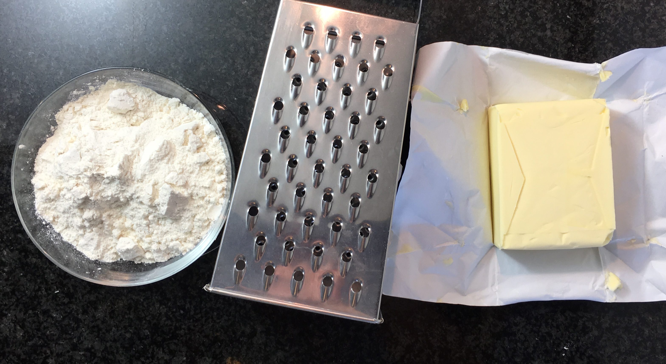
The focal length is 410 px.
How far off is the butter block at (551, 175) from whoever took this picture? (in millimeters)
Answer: Around 273 millimeters.
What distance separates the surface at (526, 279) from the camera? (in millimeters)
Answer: It's roughly 289 millimeters from the lens.
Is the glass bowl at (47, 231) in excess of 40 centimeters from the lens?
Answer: no
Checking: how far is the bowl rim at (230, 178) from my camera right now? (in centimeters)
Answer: That's 27.3 centimeters.
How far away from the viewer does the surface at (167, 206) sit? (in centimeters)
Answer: Its depth is about 25.2 centimeters.
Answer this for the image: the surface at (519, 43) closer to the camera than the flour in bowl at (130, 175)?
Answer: no
